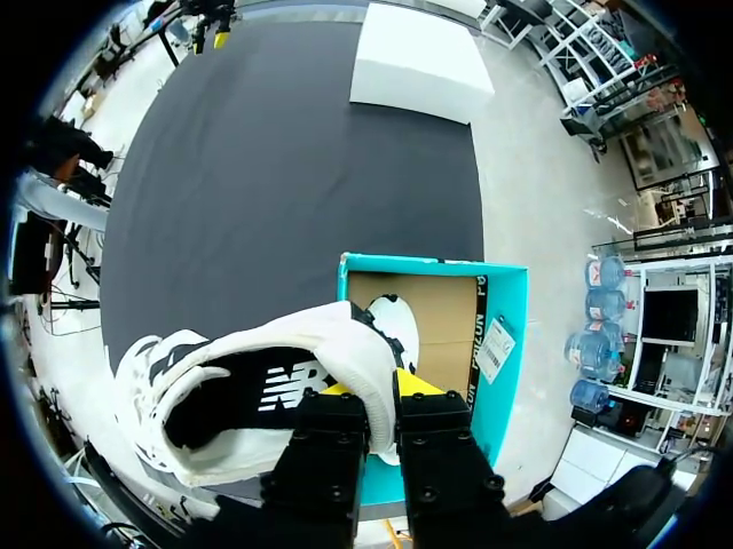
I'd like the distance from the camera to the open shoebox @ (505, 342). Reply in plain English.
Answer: 36.9 cm or so.
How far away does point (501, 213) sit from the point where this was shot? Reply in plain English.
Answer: I'd say 142.5 cm.
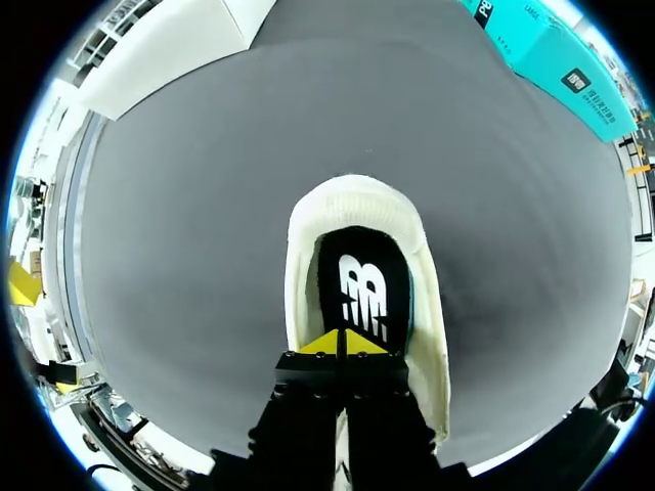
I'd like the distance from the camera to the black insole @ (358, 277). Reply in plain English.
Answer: 11.6 cm or so.
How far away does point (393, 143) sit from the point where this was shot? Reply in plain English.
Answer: I'd say 17.3 cm.
